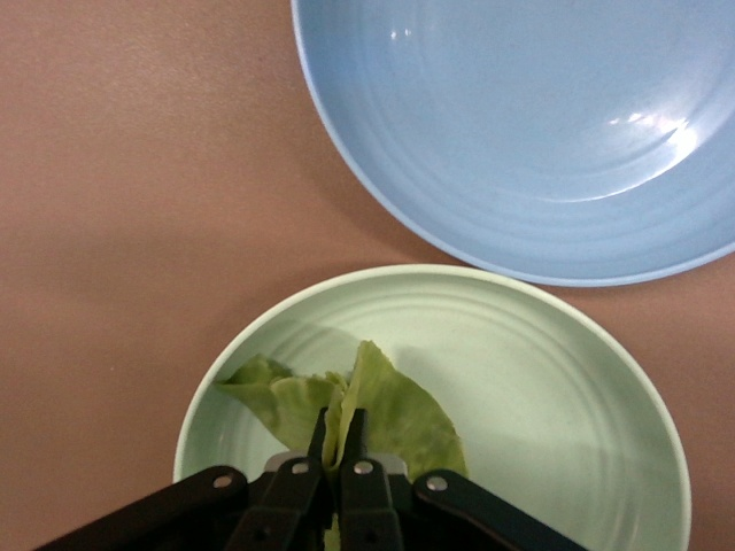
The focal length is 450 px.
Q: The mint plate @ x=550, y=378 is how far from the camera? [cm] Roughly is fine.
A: 17 cm
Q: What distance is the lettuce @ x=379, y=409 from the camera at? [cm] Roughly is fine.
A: 17 cm
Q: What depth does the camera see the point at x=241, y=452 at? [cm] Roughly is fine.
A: 19 cm
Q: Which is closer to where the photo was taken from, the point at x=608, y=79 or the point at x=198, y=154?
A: the point at x=608, y=79
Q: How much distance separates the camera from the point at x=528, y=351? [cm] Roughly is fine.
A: 17 cm
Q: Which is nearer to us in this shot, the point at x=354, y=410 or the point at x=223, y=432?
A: the point at x=354, y=410
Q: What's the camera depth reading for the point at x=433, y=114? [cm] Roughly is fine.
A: 16 cm
